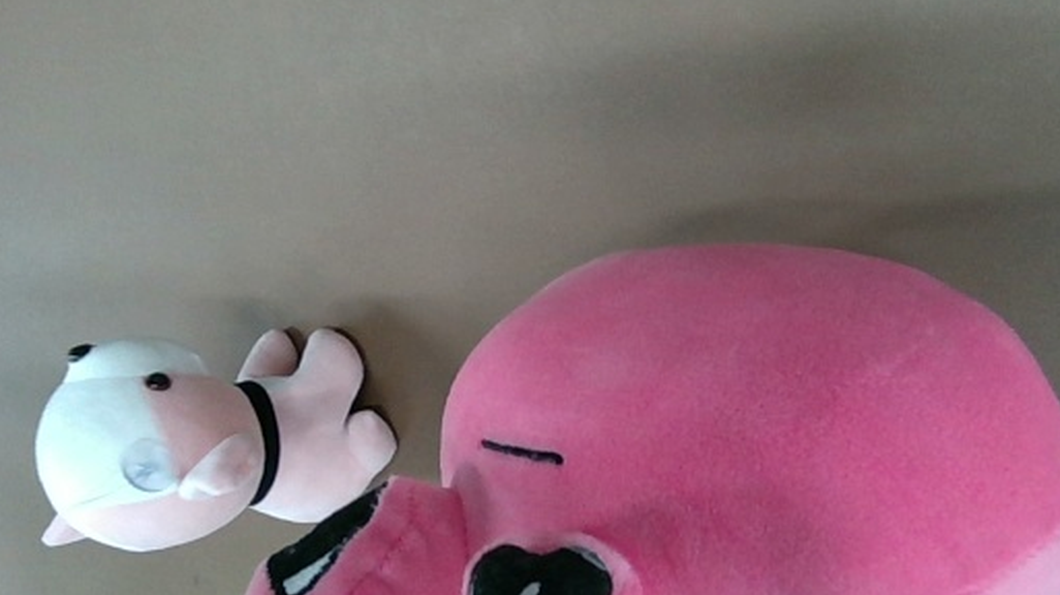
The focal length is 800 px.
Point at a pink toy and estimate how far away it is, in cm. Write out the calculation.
Pixel: (156, 451)
Edge pixels: (38, 452), (388, 429)
Size in the image = √((388 - 38)² + (452 - 429)²) = 351 px
Real size ≈ 18.3 cm
Depth = focal length · real size / size in the image = 800 · 18.3 / 351 = 41.7 cm
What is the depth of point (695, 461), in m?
0.19
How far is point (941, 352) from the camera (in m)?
0.21
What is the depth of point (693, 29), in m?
0.32
